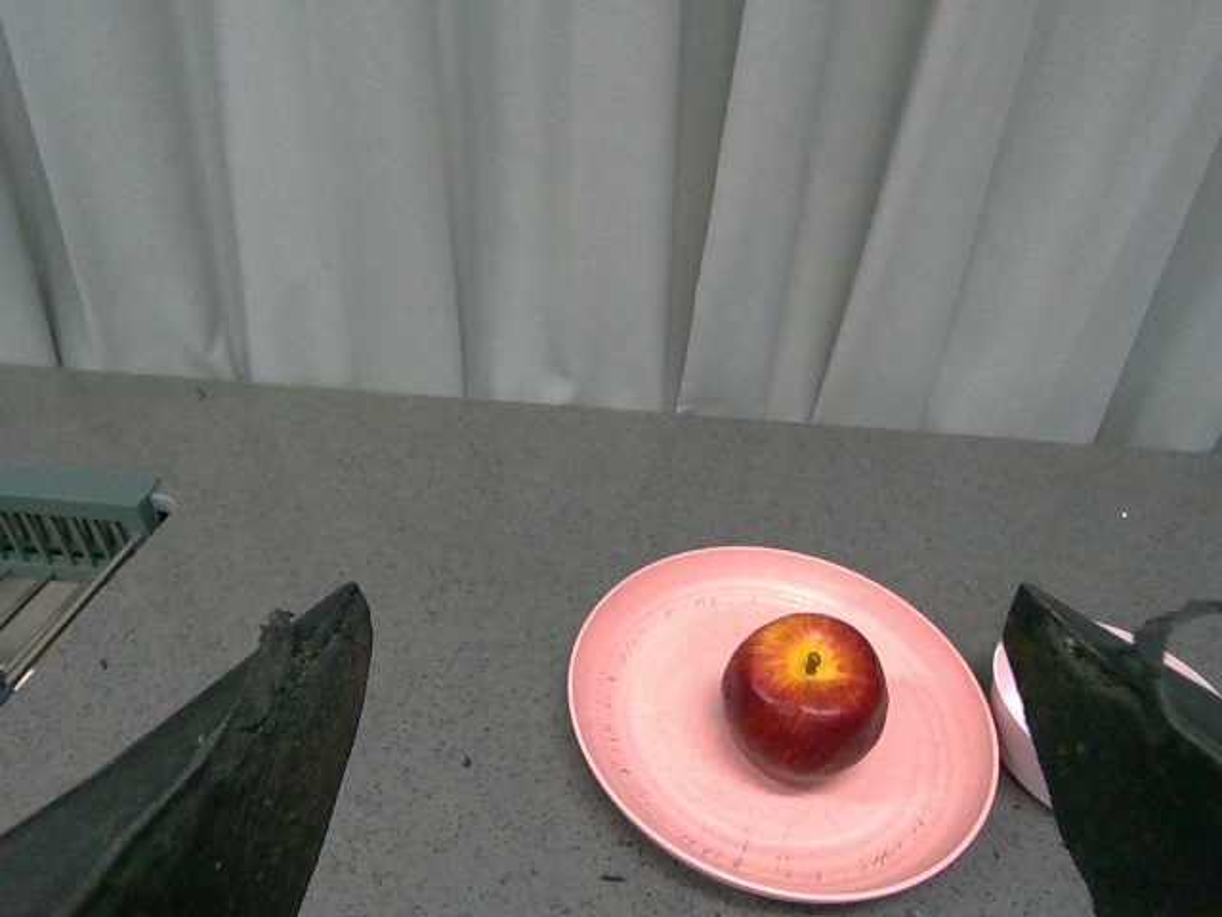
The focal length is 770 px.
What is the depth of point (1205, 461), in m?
0.699
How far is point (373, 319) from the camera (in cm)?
69.4
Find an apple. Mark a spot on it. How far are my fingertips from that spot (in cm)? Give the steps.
Where the fingertips would meet: pixel (687, 608), depth ≈ 10.2 cm
Apple: pixel (804, 686), depth ≈ 35.9 cm
Forward = object depth − fingertip depth = 35.9 − 10.2 = 25.7 cm
Right of the fingertips ≈ 8.2 cm
Down from the fingertips ≈ 8.4 cm
Distance = √(forward² + right² + down²) = √(25.7² + 8.2² + 8.4²) = 28.3 cm
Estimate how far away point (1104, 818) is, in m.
0.081
